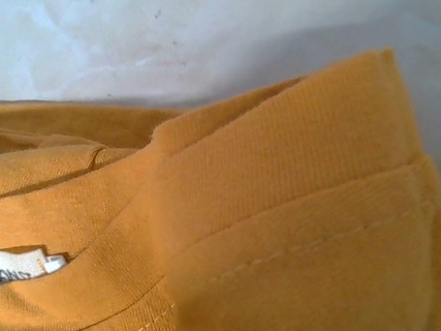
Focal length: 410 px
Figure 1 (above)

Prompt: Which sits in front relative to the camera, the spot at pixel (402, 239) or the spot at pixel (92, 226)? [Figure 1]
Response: The nearer one is the spot at pixel (402, 239).

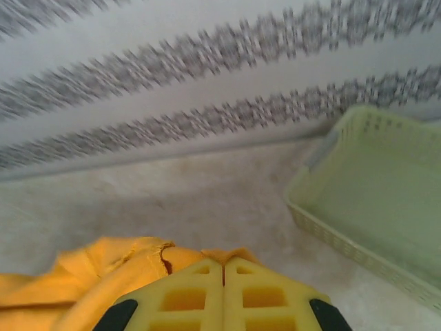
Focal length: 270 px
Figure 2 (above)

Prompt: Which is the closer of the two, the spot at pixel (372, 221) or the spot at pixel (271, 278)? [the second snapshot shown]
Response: The spot at pixel (271, 278) is closer.

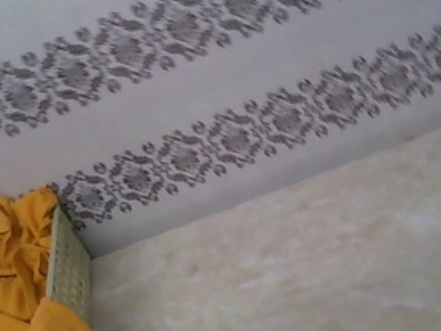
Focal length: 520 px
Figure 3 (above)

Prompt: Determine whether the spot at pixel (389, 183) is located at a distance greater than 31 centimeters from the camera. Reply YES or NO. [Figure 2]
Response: YES

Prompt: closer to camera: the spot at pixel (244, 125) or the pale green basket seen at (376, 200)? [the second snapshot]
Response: The pale green basket seen at (376, 200) is in front.

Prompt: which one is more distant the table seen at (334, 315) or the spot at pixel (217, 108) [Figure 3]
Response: That's the spot at pixel (217, 108).

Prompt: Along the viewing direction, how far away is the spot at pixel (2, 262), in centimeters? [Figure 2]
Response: Close to 54 centimeters.

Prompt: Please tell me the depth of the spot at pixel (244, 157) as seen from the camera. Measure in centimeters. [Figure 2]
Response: Its depth is about 53 centimeters.

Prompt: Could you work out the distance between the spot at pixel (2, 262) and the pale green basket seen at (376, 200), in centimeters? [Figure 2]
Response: It's about 71 centimeters.

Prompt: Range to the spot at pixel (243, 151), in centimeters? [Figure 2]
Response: Somewhere near 54 centimeters.

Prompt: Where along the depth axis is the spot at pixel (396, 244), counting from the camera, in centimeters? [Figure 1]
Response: Around 7 centimeters.

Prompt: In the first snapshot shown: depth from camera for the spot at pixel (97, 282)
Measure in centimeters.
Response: Roughly 10 centimeters from the viewpoint.

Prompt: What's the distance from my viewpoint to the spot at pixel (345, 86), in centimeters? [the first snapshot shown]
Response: I'd say 7 centimeters.

